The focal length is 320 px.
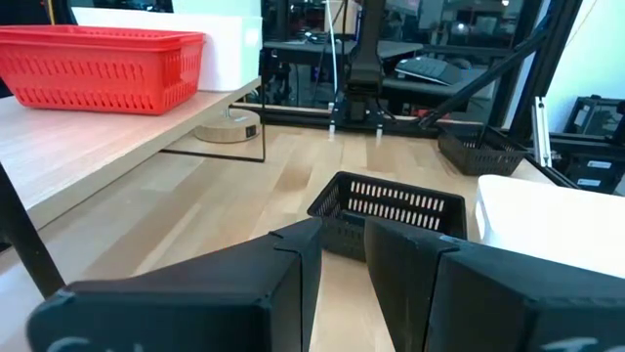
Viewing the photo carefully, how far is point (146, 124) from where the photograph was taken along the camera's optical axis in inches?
10.86

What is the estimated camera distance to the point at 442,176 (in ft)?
2.004

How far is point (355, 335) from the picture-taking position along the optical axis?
11.51 inches

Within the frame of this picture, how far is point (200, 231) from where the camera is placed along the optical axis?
41.8 centimetres

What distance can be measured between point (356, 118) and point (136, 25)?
1.611ft

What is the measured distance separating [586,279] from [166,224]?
0.448 metres

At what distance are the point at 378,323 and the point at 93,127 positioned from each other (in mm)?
312

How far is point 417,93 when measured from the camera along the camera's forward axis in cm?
105.9

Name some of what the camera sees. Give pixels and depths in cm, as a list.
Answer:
- shelf plank [107, 147]: 22.7 cm
- red basket [98, 64]: 26.8 cm
- black basket [392, 207]: 44.5 cm

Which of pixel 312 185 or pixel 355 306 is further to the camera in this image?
pixel 312 185

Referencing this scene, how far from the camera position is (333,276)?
1.213 ft

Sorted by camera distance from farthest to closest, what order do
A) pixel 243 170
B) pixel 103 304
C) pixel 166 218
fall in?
1. pixel 243 170
2. pixel 166 218
3. pixel 103 304

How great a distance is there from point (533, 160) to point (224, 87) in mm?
675

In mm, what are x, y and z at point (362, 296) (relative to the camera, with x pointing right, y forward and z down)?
(51, 338, 126)

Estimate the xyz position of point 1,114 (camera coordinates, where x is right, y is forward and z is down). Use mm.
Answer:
(-282, 282, -57)

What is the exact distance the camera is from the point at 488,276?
47mm

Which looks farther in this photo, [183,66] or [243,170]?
[243,170]

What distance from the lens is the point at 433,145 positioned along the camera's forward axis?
0.782 m
